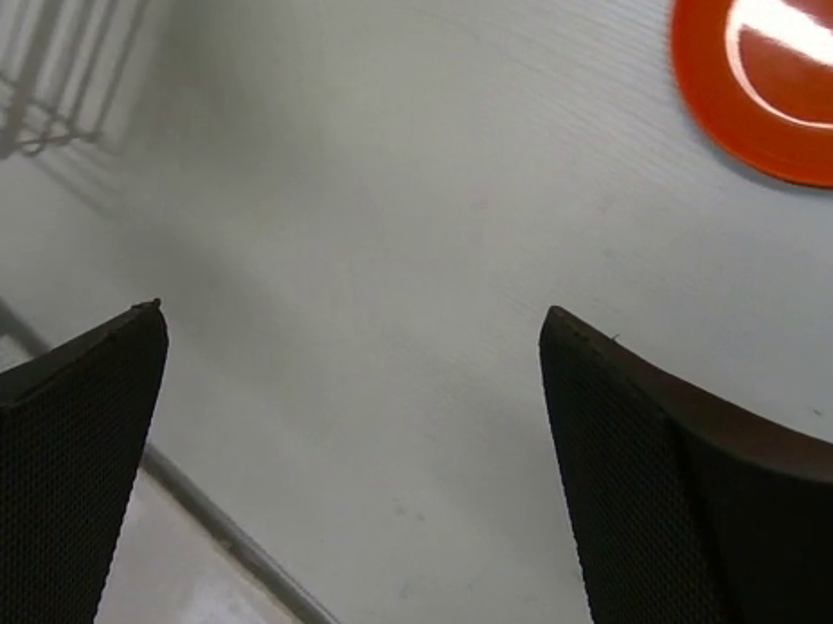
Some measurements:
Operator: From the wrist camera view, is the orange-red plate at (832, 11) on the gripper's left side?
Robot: no
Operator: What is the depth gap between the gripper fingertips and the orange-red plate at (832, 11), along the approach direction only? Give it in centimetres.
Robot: 21.2
